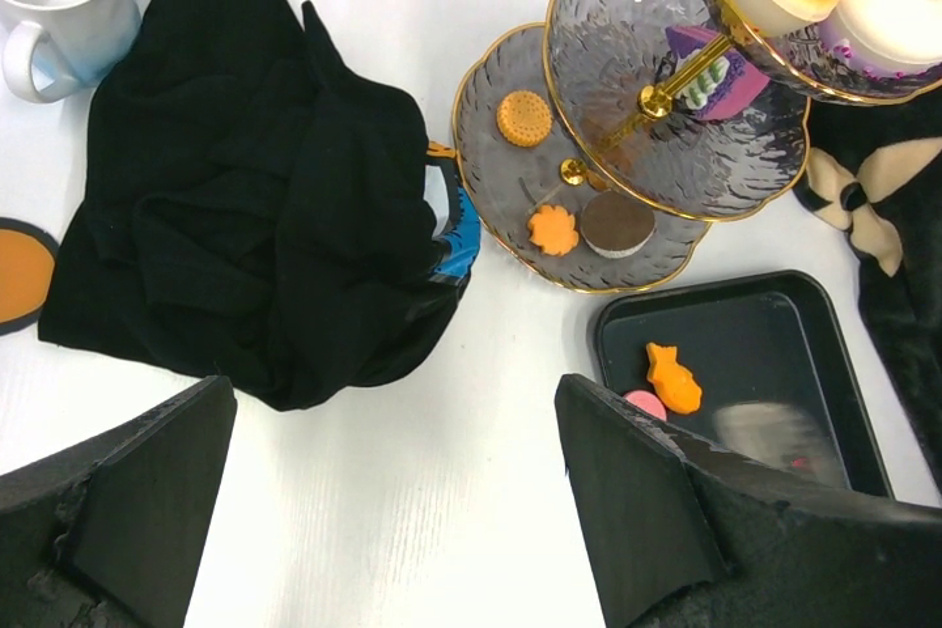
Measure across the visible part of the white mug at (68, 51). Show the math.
Real size: about 7.9 cm
Edge pixels: (4, 51), (127, 51)
Apparent size = 127 - 4 = 123 px
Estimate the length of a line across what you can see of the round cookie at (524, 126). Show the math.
Real size: about 4.8 cm
Edge pixels: (524, 90), (524, 147)
Apparent size = 147 - 90 = 57 px
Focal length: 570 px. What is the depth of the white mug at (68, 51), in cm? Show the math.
Distance = focal length * real size / apparent size = 570 * 7.9 / 123 = 36.6 cm
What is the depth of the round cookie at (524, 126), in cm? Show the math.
Distance = focal length * real size / apparent size = 570 * 4.8 / 57 = 48.0 cm
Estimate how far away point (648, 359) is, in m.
0.470
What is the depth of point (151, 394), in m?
0.381
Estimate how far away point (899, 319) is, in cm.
51.2
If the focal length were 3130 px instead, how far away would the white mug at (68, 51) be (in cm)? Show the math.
Distance = focal length * real size / apparent size = 3130 * 7.9 / 123 = 201.0 cm
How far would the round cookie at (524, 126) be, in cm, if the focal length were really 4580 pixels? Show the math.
Distance = focal length * real size / apparent size = 4580 * 4.8 / 57 = 385.7 cm
